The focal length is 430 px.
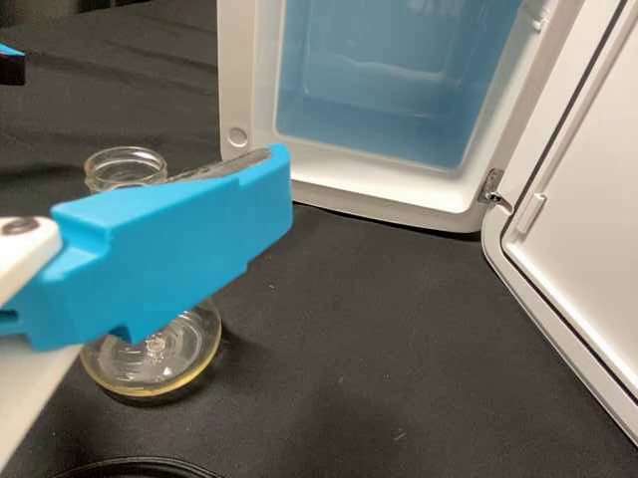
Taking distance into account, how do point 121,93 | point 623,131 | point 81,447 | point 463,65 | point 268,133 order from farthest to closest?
point 121,93, point 463,65, point 268,133, point 623,131, point 81,447

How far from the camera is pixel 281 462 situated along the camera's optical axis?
0.244 meters

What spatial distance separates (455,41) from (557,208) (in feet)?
0.903

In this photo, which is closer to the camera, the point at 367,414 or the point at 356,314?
the point at 367,414

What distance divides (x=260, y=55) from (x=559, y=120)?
238 millimetres

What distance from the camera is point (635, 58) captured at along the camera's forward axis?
0.260 m

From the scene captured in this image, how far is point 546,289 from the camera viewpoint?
329 millimetres

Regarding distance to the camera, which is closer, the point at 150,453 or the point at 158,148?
the point at 150,453

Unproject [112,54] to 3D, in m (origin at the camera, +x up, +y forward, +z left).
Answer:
(0.287, 0.679, 0.315)

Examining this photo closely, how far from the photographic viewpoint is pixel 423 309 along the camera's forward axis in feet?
1.131

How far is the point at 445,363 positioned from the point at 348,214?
0.177 meters

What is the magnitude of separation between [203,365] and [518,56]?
0.334 m

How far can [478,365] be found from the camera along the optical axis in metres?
0.309

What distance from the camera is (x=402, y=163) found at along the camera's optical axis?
46.3 cm

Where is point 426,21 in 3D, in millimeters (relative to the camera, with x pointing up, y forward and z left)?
(247, 495, -125)

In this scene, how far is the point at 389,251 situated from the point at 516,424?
170 millimetres

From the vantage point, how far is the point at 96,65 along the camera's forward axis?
2.098 ft

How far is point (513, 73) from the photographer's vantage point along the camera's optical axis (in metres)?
0.354

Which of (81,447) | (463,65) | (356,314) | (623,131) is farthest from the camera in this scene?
(463,65)

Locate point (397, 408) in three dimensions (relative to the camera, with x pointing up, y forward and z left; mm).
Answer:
(-107, 276, -52)

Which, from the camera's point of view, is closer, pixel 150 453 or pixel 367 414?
pixel 150 453

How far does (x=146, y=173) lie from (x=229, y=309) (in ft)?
0.460

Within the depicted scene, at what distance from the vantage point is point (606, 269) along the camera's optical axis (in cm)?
28.6
